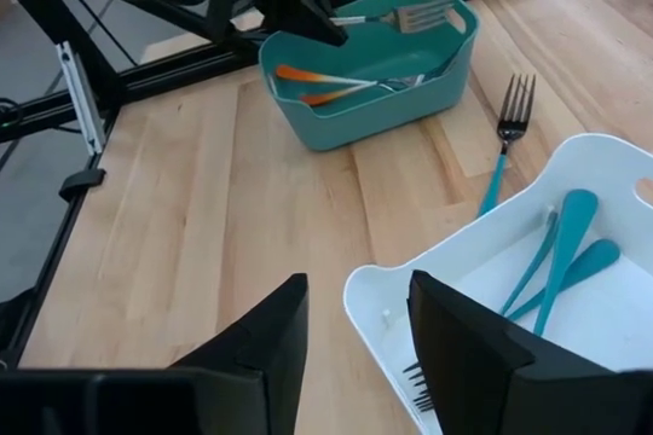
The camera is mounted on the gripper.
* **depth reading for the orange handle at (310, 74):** 44.7 centimetres
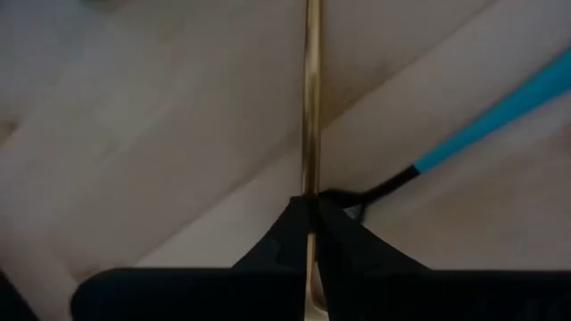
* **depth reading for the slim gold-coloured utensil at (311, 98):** 10.8 centimetres
